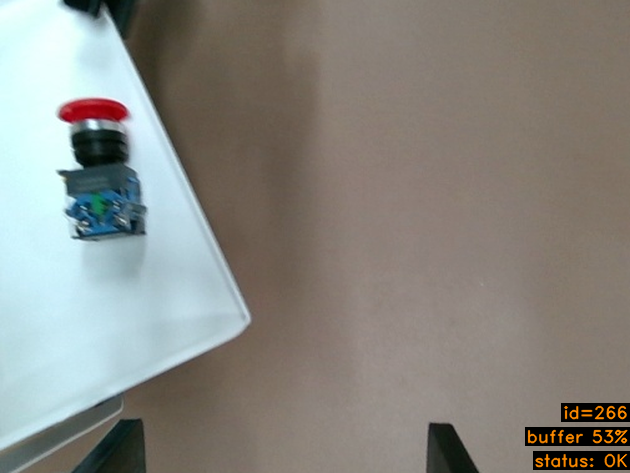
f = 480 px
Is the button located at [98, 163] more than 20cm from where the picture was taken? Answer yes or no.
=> Yes
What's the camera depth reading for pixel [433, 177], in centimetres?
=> 44.0cm
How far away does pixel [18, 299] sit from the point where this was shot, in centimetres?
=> 29.9cm
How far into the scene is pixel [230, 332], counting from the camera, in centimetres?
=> 27.8cm
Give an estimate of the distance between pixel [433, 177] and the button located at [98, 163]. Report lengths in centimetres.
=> 28.1cm
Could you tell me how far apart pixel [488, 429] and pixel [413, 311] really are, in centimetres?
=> 12.2cm
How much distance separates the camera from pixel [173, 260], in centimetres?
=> 29.2cm
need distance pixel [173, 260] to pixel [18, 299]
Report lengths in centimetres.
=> 10.2cm
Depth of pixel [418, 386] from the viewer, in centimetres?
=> 41.8cm
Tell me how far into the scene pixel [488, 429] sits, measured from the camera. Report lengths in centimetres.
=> 41.1cm
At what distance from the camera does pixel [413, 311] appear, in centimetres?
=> 42.6cm
